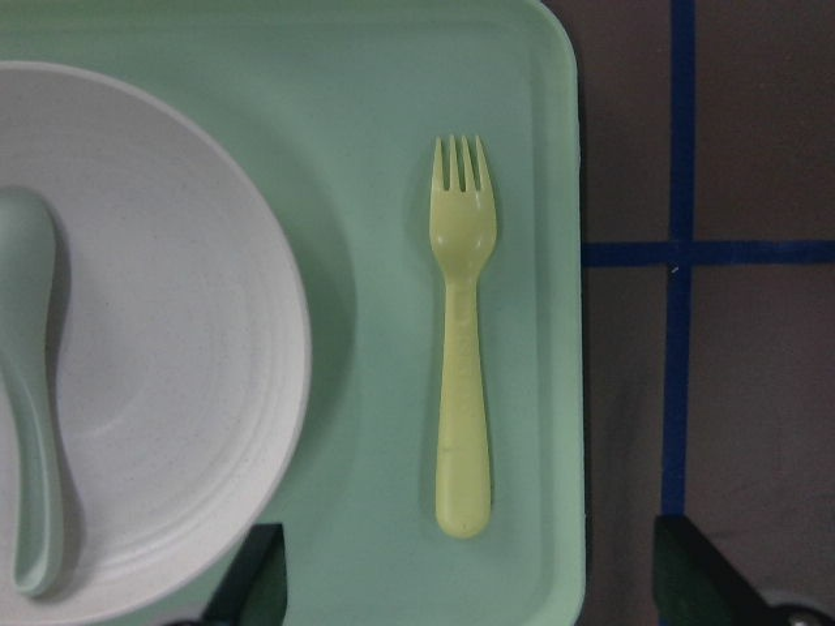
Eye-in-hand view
Would you say the plate at x=178, y=338 is left or right of the gripper? -> left
Distance of the tray at x=329, y=97 from the gripper fingertips? Report lengths in inches. -> 6.3 inches
The plate at x=178, y=338: how far in front of the fingers, along the direction the hand points? Report lengths in inches. -> 2.8 inches
in gripper frame, up/down to the plate at x=178, y=338? Report lengths in inches. -> up: 1.6 inches
